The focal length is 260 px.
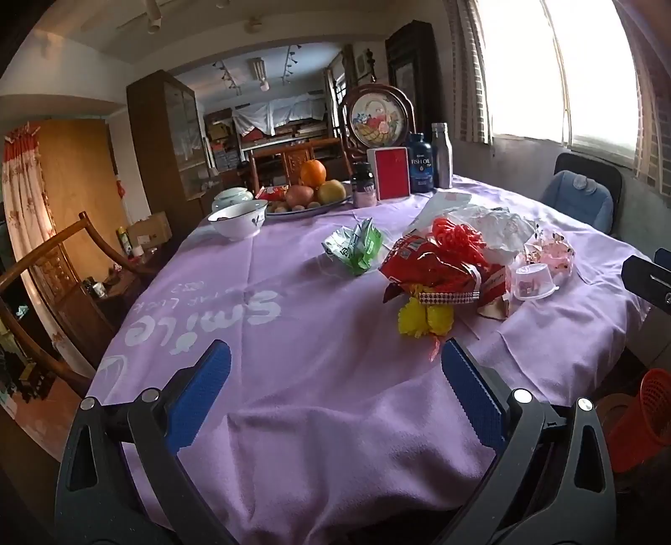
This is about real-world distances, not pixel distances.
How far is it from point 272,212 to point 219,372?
636mm

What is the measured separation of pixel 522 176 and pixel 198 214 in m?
2.621

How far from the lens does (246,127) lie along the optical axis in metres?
4.402

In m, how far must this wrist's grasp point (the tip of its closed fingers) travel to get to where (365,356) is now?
0.115

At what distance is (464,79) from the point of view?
1107 millimetres

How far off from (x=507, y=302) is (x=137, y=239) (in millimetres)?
2605

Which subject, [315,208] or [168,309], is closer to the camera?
[168,309]

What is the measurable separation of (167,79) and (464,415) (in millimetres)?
2966

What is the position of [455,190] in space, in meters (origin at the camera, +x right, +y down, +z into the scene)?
(0.367, -0.236, 0.710)

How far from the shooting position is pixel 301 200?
660 millimetres

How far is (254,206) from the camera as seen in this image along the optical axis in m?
0.636

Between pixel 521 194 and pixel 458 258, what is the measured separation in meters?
1.474

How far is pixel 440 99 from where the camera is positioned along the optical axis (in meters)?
1.552

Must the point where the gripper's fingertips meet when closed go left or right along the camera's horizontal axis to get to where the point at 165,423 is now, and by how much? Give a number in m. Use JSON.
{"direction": "left", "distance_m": 0.053}

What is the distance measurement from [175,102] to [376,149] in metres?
2.539

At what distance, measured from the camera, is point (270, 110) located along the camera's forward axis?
4370mm

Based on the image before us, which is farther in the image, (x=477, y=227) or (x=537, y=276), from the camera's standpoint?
(x=477, y=227)

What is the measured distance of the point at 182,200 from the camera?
2.075 m

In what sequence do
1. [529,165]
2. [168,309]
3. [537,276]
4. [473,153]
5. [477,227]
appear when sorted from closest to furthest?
[537,276] → [477,227] → [168,309] → [529,165] → [473,153]

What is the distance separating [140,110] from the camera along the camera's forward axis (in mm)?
1545

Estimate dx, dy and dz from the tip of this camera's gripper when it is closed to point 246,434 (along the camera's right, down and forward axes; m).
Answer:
(-0.069, 0.094, 0.030)

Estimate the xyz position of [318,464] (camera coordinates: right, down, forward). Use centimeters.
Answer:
(-1.1, 12.6, 13.0)

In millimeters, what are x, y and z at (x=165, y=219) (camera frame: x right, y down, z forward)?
(-1570, -450, 1977)

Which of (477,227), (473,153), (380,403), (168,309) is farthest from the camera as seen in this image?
(473,153)

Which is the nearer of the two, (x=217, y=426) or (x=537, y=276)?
(x=217, y=426)

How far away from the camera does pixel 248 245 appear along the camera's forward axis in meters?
0.529

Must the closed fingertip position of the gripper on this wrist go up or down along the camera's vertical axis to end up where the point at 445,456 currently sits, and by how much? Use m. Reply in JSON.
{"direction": "down", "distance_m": 0.077}
